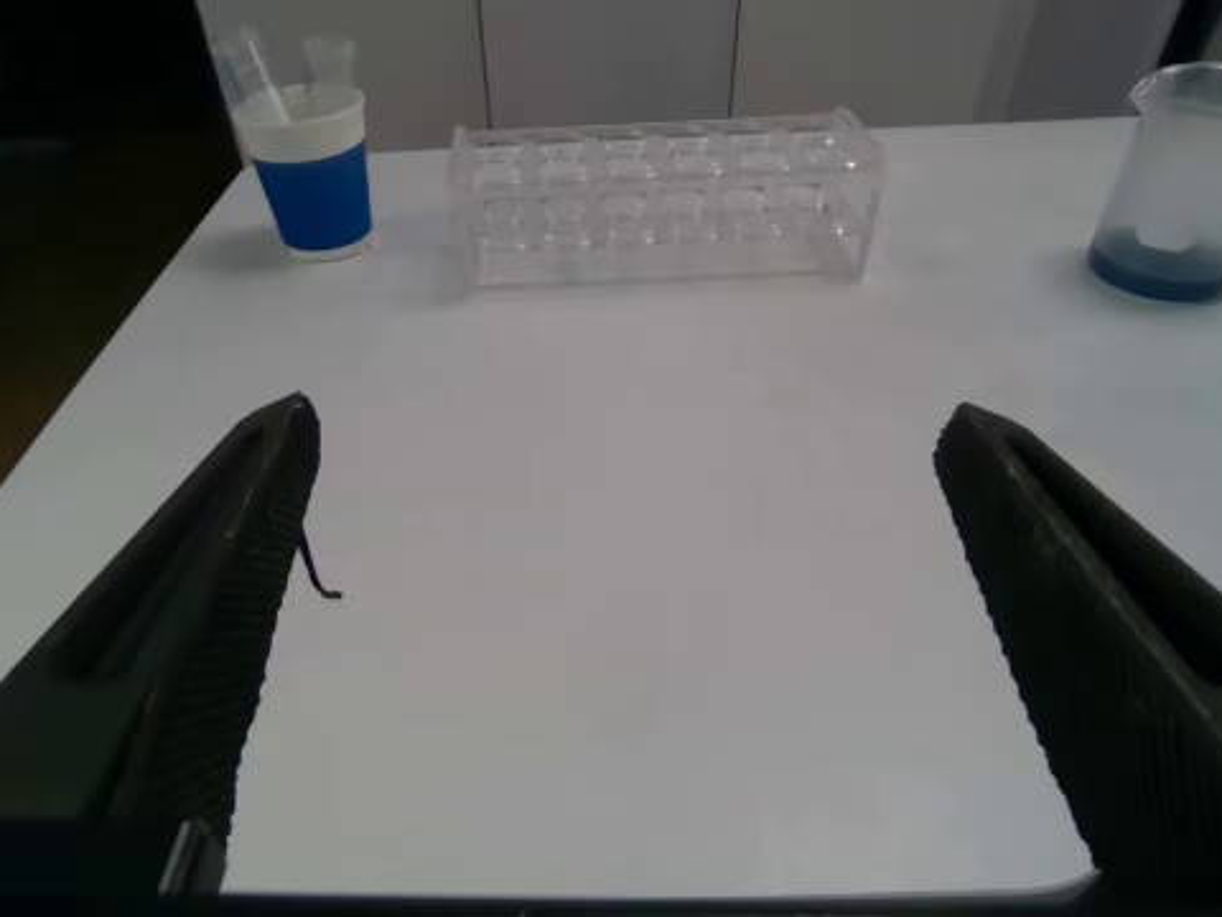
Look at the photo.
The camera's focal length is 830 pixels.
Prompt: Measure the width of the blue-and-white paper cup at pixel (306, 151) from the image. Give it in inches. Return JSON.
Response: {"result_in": 2.5}

